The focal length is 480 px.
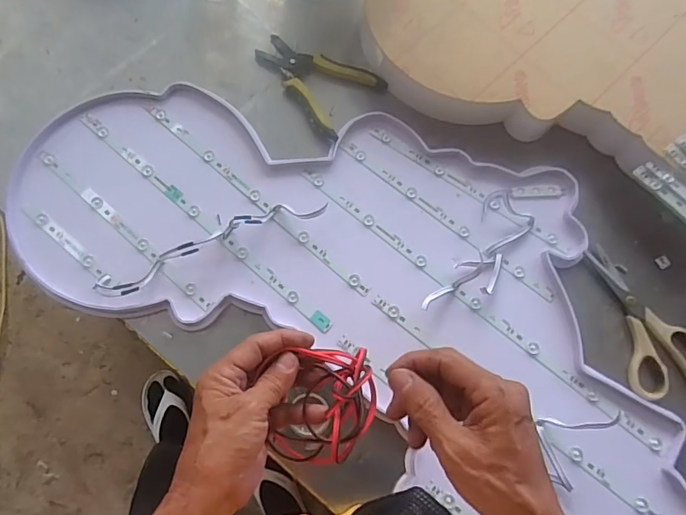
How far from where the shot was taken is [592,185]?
622 millimetres

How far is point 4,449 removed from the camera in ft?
3.806

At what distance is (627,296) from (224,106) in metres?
0.535

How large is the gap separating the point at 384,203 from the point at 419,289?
112 mm

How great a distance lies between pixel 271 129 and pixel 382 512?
1.441 feet

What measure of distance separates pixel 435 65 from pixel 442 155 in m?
0.106

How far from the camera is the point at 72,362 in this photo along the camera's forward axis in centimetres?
123.3

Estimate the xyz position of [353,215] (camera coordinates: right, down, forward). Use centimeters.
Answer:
(1.2, -5.0, 57.2)

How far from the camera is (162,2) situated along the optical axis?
631 millimetres

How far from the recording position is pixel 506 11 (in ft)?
2.024

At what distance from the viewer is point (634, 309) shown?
57.6 centimetres

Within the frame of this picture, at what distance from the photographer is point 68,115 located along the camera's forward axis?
56.4 cm

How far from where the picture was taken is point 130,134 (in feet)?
1.855

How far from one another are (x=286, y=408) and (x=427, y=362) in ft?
0.426

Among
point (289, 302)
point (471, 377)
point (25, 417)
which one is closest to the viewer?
point (471, 377)

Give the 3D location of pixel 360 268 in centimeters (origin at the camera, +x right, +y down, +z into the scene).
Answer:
(1.9, 1.2, 55.6)

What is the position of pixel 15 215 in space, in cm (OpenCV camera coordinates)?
(-37.6, -4.8, 52.0)

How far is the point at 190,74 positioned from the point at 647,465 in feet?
2.305

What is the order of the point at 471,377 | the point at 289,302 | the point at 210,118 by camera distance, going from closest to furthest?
1. the point at 471,377
2. the point at 289,302
3. the point at 210,118

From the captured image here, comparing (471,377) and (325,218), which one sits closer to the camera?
(471,377)

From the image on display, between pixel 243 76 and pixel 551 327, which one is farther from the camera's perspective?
pixel 243 76

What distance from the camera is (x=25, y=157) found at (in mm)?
538
